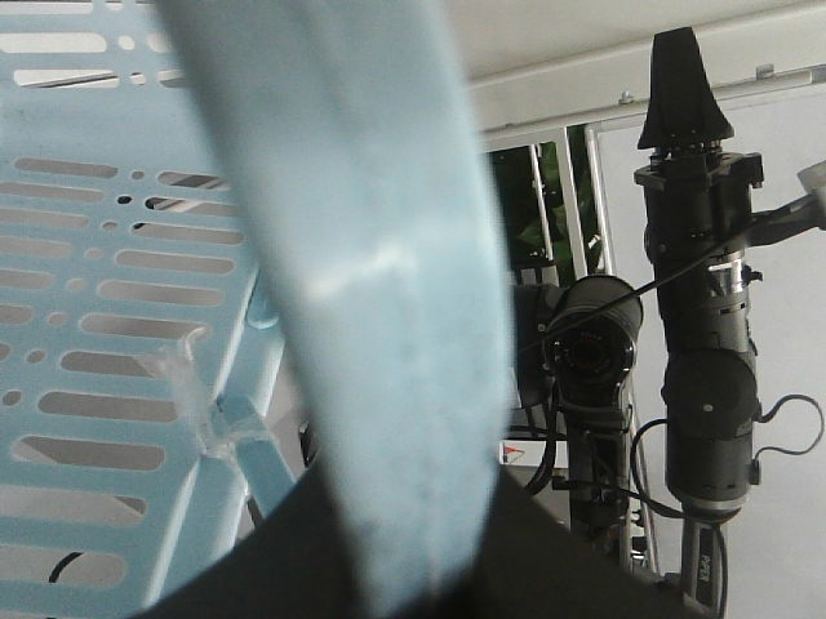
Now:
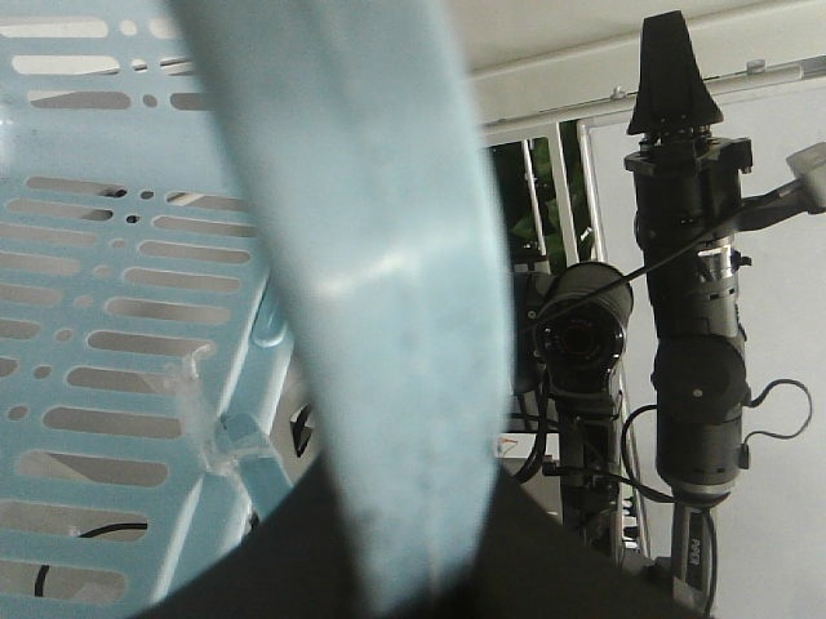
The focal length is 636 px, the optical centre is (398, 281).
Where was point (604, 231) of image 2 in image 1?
[612, 237]
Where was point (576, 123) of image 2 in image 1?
[584, 127]
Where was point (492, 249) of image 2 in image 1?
moved
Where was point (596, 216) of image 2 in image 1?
[604, 220]
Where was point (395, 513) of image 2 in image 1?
moved
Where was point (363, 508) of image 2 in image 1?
moved
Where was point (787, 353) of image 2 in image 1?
[798, 363]
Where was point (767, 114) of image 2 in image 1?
[777, 119]
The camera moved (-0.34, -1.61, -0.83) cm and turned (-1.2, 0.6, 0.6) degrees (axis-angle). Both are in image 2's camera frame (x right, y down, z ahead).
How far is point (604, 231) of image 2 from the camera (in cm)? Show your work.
In image 1: (612, 237)
Lens distortion: small
With the camera's turn undone = (612, 237) rotated by (1.2, -0.6, -0.6) degrees = (604, 222)
Disparity in y = 222 - 231 = -9 px, too small to triangulate
Estimated depth ≈ 109.3 cm
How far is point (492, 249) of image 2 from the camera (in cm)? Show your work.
In image 1: it moved, so can't triangulate
Estimated depth ≈ 6.6 cm
